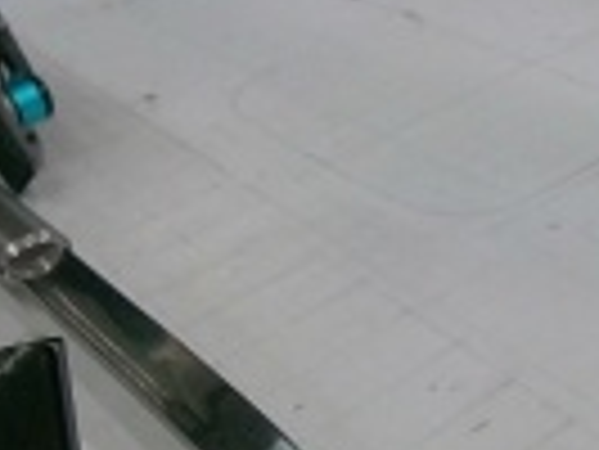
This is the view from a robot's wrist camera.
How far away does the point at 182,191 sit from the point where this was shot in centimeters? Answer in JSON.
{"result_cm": 33.3}

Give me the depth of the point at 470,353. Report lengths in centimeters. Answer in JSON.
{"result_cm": 24.0}

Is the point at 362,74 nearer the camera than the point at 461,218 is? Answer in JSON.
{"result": false}

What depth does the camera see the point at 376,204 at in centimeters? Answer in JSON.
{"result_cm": 30.7}

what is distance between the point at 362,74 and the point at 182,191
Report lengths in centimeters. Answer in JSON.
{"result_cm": 9.8}

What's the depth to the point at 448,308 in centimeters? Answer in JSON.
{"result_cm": 25.7}

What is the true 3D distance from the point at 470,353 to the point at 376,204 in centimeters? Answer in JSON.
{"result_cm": 7.9}

